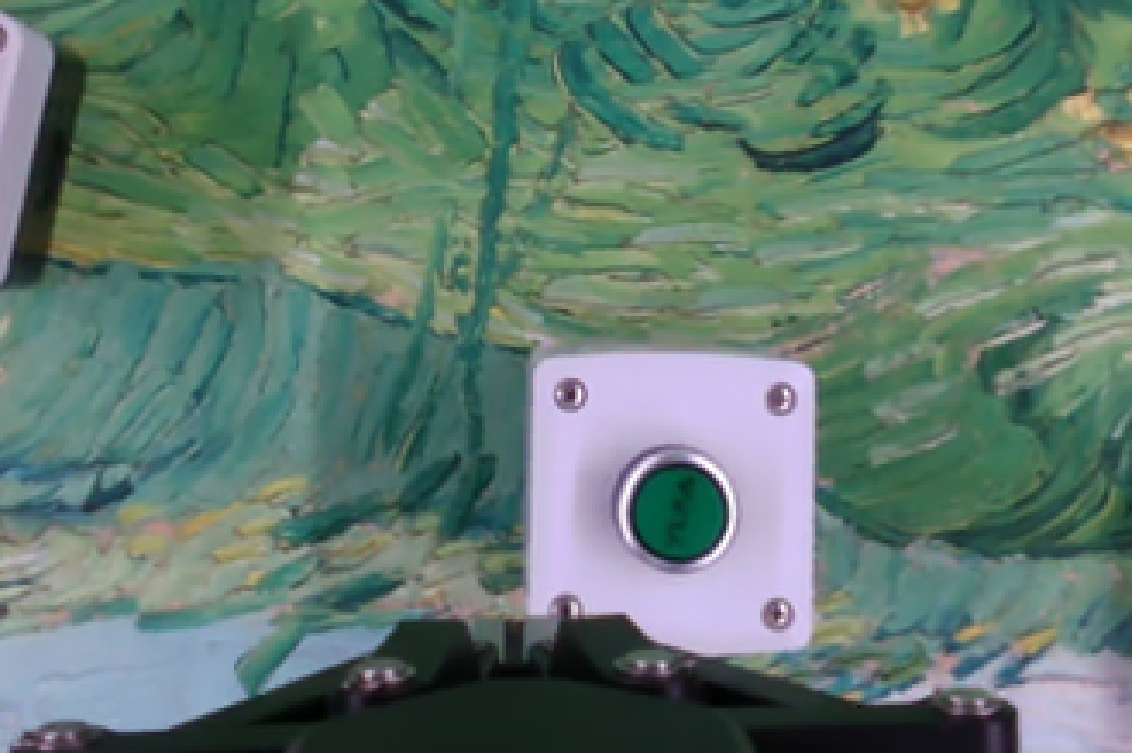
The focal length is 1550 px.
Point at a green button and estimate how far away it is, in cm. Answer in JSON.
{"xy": [676, 503], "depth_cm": 37.1}
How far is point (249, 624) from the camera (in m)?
0.451
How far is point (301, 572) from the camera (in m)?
0.451
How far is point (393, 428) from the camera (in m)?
0.453
